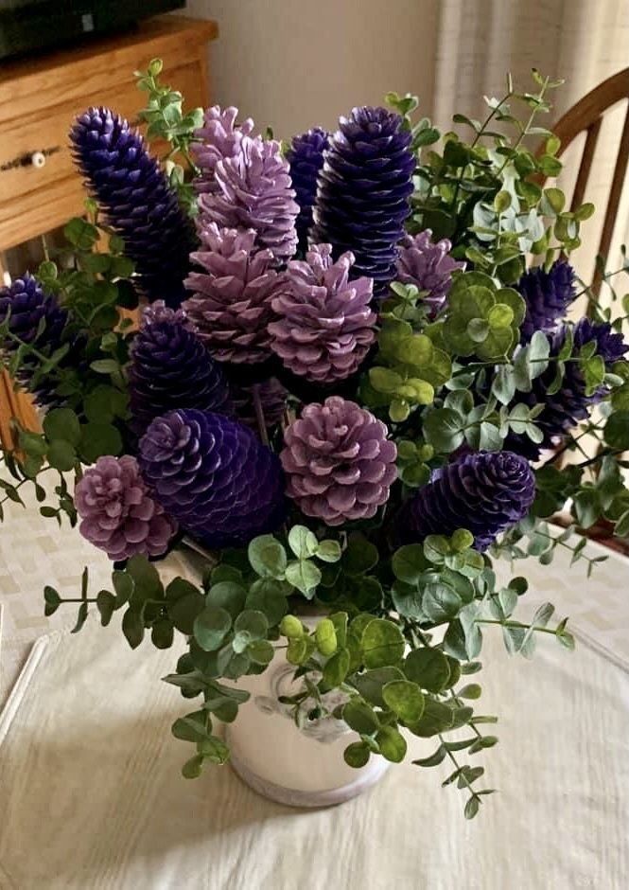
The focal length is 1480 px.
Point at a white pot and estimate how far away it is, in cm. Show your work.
Pixel: (293, 746)
Opposite edges: (236, 684), (350, 797)
Size in the image = √((350 - 236)² + (797 - 684)²) = 161 px
Real size ≈ 11.6 cm
Distance = focal length × real size / size in the image = 1480 × 11.6 / 161 = 106.6 cm
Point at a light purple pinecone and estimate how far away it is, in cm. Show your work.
Pixel: (252, 194)
Opposite edges: (226, 140), (287, 259)
Size in the image = √((287 - 226)² + (259 - 140)²) = 134 px
Real size ≈ 8.1 cm
Distance = focal length × real size / size in the image = 1480 × 8.1 / 134 = 89.5 cm
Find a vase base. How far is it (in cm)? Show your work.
Pixel: (310, 795)
Opposite edges: (246, 784), (380, 778)
Size in the image = √((380 - 246)² + (784 - 778)²) = 134 px
Real size ≈ 9.9 cm
Distance = focal length × real size / size in the image = 1480 × 9.9 / 134 = 109.3 cm
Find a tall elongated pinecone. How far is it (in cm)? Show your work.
Pixel: (134, 201)
Opposite edges: (89, 110), (182, 297)
Size in the image = √((182 - 89)² + (297 - 110)²) = 209 px
Real size ≈ 13.2 cm
Distance = focal length × real size / size in the image = 1480 × 13.2 / 209 = 93.5 cm
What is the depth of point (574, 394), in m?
0.93
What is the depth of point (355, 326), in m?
0.86
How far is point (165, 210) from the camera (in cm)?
94.7
